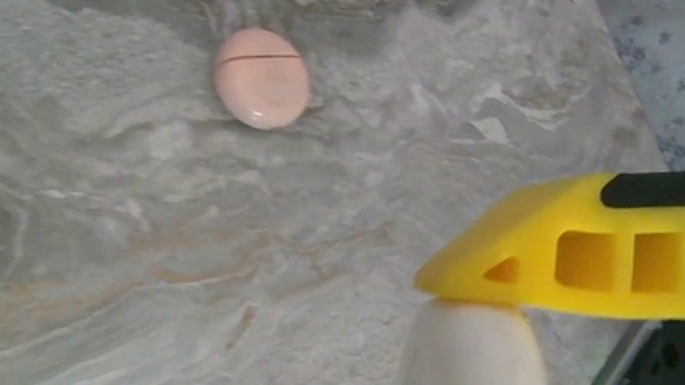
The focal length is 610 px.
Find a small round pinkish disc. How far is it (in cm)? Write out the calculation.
Location: (260, 70)
Endpoints: (225, 43), (297, 115)
Size in the image = sqrt((297 - 225)^2 + (115 - 43)^2) = 102 px
True size: about 4.8 cm
Distance from the camera = focal length * true size / size in the image = 610 * 4.8 / 102 = 28.7 cm
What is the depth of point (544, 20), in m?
0.50
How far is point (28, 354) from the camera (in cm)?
22.9
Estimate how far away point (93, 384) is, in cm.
24.2
